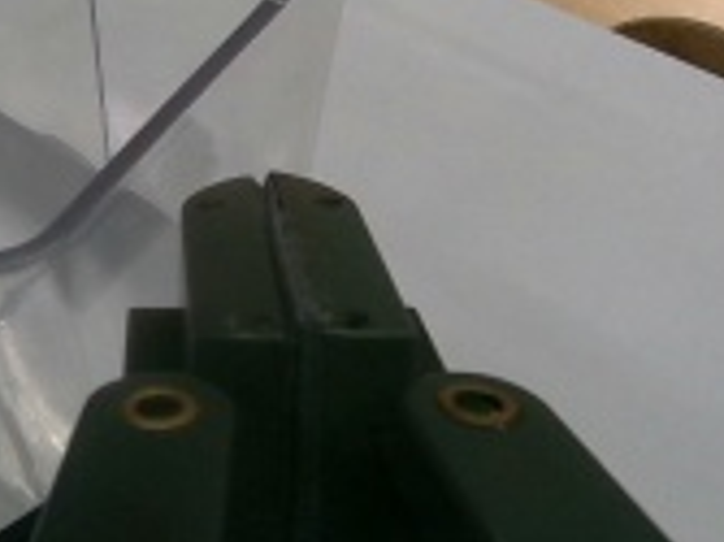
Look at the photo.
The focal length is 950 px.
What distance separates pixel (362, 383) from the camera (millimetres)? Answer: 80 mm.
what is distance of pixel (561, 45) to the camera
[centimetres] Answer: 21.6 cm.
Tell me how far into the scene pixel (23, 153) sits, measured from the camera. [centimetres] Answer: 18.1 cm.
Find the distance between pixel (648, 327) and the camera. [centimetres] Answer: 18.2 cm.
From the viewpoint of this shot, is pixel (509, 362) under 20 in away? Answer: Yes.
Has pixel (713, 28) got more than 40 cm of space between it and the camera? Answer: No.
